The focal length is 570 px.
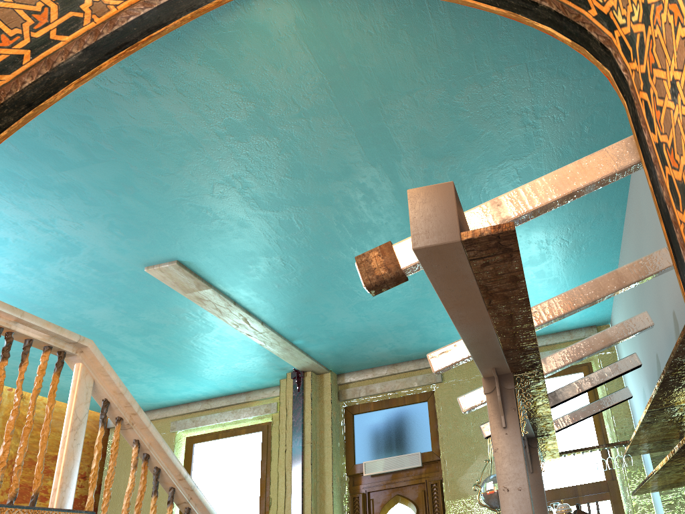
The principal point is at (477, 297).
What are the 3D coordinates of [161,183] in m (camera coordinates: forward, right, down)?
(4.60, -2.58, -0.93)

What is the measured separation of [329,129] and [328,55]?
2.25 feet

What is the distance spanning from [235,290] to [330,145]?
8.68ft

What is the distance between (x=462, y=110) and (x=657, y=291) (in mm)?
2404

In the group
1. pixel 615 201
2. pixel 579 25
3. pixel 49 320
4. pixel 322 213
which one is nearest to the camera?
pixel 579 25

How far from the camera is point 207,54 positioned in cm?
359

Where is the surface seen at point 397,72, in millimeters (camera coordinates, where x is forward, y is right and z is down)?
(3928, -598, -1552)

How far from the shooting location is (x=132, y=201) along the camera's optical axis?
4748 millimetres

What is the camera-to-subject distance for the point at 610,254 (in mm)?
6848

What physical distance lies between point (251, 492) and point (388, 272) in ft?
26.1

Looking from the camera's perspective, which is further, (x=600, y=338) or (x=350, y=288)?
(x=350, y=288)

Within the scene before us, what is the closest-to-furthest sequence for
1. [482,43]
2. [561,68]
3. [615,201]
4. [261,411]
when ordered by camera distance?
1. [482,43]
2. [561,68]
3. [615,201]
4. [261,411]

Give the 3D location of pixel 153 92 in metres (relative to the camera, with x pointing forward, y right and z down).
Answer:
(3.79, -2.19, -1.37)

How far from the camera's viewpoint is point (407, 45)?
3.74 m

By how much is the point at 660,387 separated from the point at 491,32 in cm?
265

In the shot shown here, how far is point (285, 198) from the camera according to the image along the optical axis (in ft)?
16.4

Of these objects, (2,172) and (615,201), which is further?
(615,201)

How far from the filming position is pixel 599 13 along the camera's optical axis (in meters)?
2.31

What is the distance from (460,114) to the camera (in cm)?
437

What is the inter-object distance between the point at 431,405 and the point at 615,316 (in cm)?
317

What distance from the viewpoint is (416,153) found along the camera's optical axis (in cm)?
471

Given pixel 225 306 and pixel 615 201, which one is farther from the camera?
pixel 225 306

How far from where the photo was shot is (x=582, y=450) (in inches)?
262
